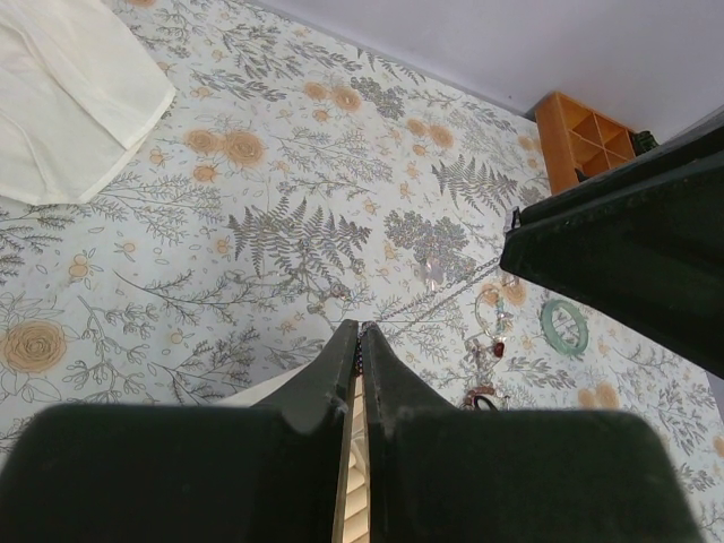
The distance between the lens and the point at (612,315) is 12.5cm.
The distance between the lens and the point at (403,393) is 8.7cm.
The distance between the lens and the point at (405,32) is 63.6cm.
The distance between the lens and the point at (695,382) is 65.4cm.
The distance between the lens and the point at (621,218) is 11.3cm.
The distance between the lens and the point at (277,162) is 47.8cm.
